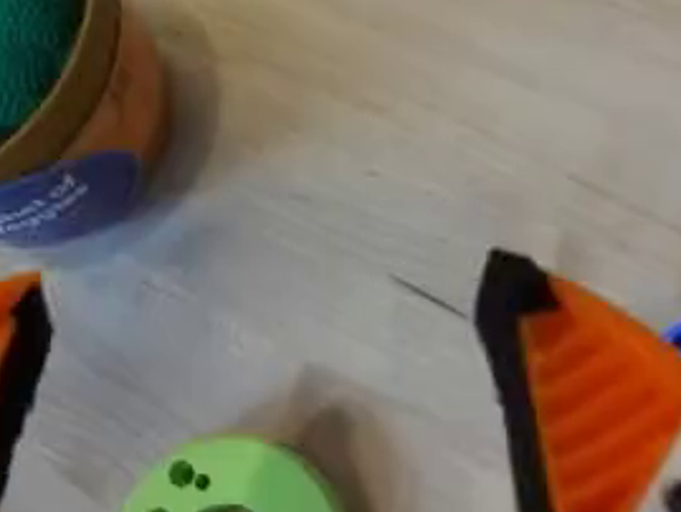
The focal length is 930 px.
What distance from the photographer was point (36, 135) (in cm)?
32.2

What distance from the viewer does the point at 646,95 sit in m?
0.384

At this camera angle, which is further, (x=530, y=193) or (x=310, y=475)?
(x=530, y=193)

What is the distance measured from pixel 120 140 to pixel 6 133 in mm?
47

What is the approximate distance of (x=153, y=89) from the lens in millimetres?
390

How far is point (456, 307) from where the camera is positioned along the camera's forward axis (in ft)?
1.209

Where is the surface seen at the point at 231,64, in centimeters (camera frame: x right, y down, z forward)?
(-5.2, -9.0, 43.5)

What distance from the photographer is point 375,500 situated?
0.348m

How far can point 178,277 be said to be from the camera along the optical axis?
0.399 metres

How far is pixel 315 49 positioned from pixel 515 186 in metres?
0.114

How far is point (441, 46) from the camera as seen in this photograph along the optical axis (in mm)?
413

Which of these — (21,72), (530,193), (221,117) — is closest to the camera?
(21,72)

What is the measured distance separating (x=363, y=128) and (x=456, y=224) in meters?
0.062

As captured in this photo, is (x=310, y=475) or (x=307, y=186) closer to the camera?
(x=310, y=475)

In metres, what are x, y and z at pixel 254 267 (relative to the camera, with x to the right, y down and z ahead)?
(-0.037, 0.005, 0.393)

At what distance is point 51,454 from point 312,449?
0.114 meters

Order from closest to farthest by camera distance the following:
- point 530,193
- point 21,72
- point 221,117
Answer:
1. point 21,72
2. point 530,193
3. point 221,117

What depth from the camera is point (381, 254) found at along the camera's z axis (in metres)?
0.383

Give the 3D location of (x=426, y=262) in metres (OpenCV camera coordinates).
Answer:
(0.034, 0.003, 0.378)

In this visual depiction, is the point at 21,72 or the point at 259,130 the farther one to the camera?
the point at 259,130

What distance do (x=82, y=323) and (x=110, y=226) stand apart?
0.047m

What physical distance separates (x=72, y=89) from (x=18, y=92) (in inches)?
0.85

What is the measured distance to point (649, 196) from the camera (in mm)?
369
